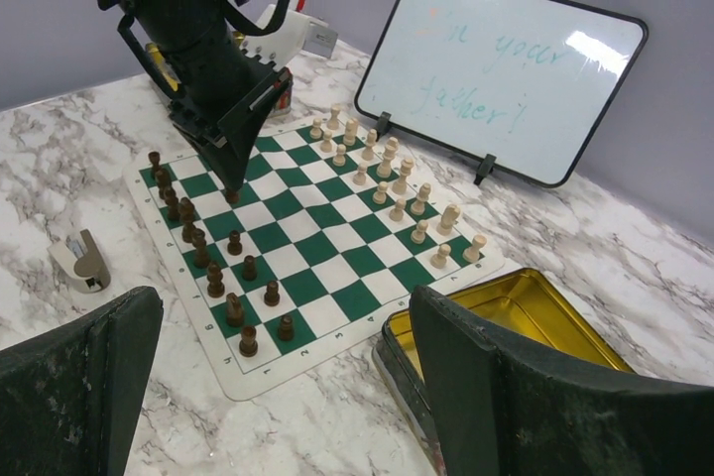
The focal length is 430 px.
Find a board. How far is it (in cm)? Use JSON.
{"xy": [493, 78], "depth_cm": 54.9}
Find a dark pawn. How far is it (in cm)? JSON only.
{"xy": [286, 322], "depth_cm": 37.6}
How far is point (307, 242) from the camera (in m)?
0.469
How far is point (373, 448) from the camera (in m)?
0.335
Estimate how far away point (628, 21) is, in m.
0.490
